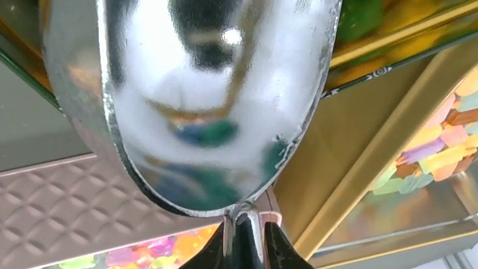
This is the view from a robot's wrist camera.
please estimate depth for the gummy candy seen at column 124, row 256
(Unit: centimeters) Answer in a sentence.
The distance from the camera to the gummy candy seen at column 124, row 256 is 24.9 centimeters.

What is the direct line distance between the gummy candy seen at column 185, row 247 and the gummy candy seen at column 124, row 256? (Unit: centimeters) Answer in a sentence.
The distance of the gummy candy seen at column 185, row 247 from the gummy candy seen at column 124, row 256 is about 4.1 centimeters.

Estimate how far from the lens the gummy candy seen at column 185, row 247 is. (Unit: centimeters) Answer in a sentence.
The camera is separated from the gummy candy seen at column 185, row 247 by 25.8 centimeters.

